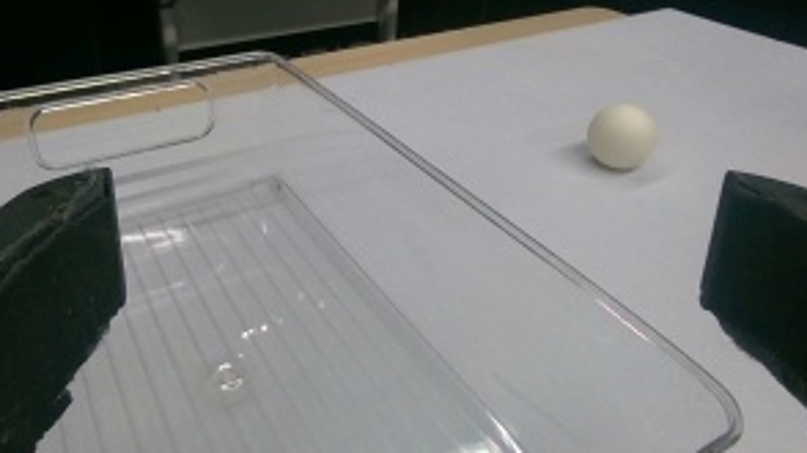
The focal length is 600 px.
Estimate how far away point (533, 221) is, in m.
0.329
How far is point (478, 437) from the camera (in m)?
0.213
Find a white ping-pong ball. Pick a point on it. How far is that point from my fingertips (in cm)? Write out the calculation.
Where the fingertips would meet: at (410, 190), depth ≈ 11.4 cm
White ping-pong ball: at (624, 133), depth ≈ 35.6 cm
Ahead = object depth − fingertip depth = 35.6 − 11.4 = 24.2 cm
Right of the fingertips ≈ 14.9 cm
Down from the fingertips ≈ -1.8 cm
Distance = √(ahead² + right² + down²) = √(24.2² + 14.9² + (-1.8)²) = 28.5 cm
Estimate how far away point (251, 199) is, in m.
0.336
